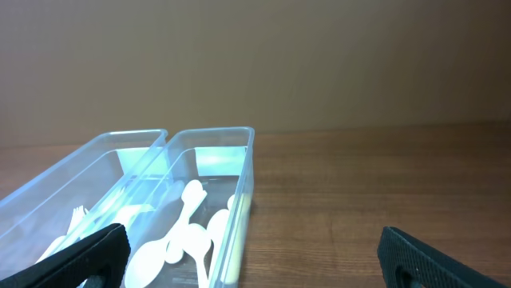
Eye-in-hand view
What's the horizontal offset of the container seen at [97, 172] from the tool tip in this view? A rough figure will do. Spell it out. Twenty-six centimetres to the left
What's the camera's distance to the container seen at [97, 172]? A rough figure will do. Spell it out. Forty-three centimetres
